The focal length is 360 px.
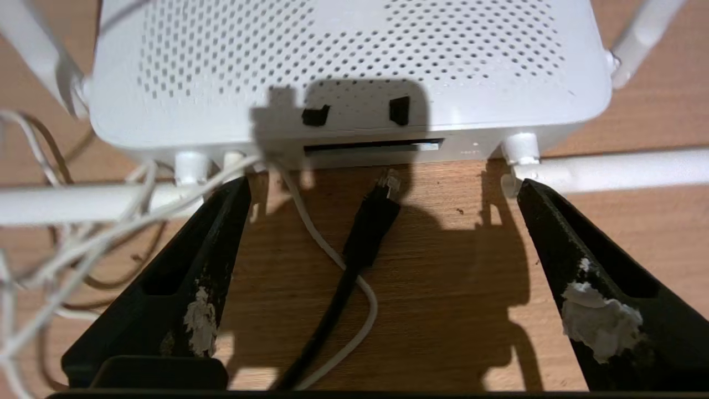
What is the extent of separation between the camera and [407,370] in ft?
0.461

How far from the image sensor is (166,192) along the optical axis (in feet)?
0.435

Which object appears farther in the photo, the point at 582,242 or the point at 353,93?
the point at 353,93

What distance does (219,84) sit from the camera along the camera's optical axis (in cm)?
12.7

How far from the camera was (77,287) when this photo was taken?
14.3 centimetres

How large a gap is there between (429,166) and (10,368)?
183 mm

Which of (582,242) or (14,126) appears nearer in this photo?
(582,242)

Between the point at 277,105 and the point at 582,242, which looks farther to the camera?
the point at 277,105

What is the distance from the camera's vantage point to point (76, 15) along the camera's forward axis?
0.172 metres

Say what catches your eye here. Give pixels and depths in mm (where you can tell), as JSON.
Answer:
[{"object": "black ethernet cable", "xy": [360, 244]}, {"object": "router", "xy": [354, 55], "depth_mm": 130}, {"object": "thin white cord", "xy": [332, 255]}]

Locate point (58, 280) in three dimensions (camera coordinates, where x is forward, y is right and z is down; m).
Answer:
(0.143, -0.121, 0.030)

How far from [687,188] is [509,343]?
0.111m

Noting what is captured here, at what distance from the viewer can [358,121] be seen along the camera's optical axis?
126mm

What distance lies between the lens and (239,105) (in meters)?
0.125

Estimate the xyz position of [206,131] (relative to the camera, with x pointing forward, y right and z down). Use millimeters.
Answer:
(124, -52, -26)

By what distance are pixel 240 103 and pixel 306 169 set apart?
41 millimetres

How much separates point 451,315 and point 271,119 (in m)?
0.103

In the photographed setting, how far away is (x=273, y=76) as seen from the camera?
0.419 ft
